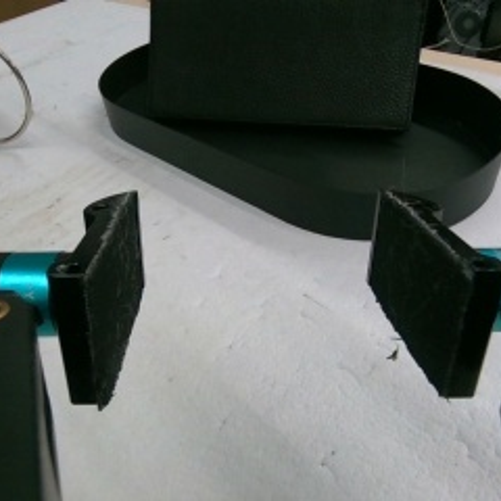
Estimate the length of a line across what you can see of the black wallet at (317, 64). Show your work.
Physical size ≈ 18.1 cm
Edge pixels: (151, 64), (418, 64)
Size in pixels = 418 - 151 = 267 px
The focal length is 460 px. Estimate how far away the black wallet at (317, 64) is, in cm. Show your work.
Depth = focal length * physical size / size in pixels = 460 * 18.1 / 267 = 31.2 cm
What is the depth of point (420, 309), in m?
0.091
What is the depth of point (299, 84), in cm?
29.8
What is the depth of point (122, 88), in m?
0.381
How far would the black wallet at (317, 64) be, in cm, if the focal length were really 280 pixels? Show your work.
Depth = focal length * physical size / size in pixels = 280 * 18.1 / 267 = 19.0 cm
